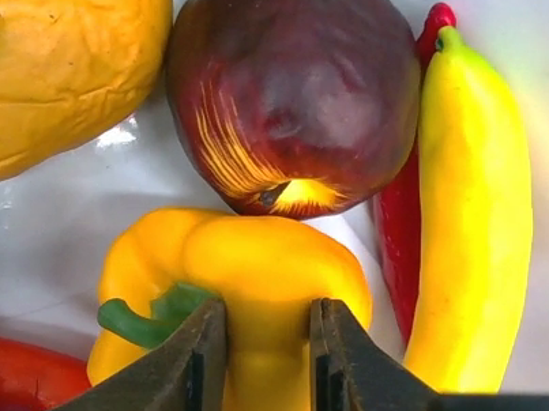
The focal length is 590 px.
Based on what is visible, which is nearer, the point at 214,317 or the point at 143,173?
the point at 214,317

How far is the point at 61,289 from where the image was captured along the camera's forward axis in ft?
0.656

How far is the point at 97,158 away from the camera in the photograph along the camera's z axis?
199 millimetres

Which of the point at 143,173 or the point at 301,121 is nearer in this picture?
the point at 301,121

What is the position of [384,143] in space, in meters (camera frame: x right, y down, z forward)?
(0.030, -0.016, 0.158)

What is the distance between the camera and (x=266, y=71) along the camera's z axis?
5.82 inches

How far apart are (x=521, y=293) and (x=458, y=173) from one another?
50mm

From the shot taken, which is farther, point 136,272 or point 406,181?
point 406,181

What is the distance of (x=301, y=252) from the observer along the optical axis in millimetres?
147

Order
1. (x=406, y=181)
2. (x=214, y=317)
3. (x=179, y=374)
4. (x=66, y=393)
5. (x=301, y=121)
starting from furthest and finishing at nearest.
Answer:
(x=406, y=181) > (x=66, y=393) > (x=301, y=121) > (x=214, y=317) > (x=179, y=374)

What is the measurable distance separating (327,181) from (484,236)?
2.27 inches

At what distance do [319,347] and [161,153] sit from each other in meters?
0.114

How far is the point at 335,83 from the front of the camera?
5.86 inches

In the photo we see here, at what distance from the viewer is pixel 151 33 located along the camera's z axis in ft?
0.523

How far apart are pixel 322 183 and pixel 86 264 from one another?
0.091 metres

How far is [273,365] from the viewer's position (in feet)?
0.469

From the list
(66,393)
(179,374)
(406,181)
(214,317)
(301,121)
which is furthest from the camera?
(406,181)

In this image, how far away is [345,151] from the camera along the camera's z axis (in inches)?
6.02

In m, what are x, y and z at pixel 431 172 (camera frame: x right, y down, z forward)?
(0.049, -0.010, 0.182)

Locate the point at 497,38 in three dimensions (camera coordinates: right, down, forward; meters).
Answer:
(0.061, -0.046, 0.161)

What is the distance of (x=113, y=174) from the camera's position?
0.202m

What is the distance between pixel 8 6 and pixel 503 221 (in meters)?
0.145
